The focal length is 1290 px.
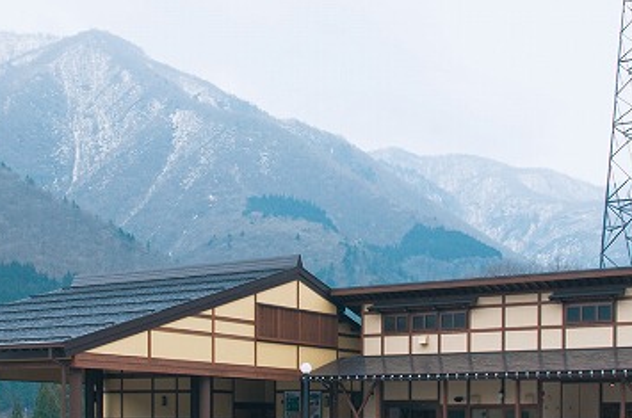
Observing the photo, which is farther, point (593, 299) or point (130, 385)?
point (130, 385)

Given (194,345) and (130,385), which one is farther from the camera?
(130,385)

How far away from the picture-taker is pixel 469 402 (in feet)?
132

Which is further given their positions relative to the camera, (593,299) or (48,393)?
(48,393)

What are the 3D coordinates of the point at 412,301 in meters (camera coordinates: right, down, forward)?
(3.13, 3.02, 41.88)

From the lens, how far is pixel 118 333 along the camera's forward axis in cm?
3435

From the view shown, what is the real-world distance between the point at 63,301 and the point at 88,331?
9.43m

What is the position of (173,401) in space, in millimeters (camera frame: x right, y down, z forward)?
(-4867, 6573, 43994)

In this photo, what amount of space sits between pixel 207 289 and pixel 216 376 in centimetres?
333

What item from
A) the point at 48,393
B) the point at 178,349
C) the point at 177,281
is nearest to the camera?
the point at 178,349

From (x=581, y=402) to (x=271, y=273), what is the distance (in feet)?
35.0

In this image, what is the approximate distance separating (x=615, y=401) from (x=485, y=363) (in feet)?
16.1

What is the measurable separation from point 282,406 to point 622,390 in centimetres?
1366

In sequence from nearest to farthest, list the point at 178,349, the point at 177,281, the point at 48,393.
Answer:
the point at 178,349 → the point at 177,281 → the point at 48,393

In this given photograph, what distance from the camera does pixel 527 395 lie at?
3934 centimetres

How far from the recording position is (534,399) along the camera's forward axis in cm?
3922

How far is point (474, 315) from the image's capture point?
40.6 meters

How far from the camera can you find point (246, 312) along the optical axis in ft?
130

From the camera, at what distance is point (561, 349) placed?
3845 cm

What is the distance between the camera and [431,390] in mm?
41136

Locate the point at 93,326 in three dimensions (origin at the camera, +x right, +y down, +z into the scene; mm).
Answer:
(-6026, 3183, 34858)

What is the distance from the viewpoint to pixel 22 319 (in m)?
39.6

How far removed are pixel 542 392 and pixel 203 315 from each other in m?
10.1
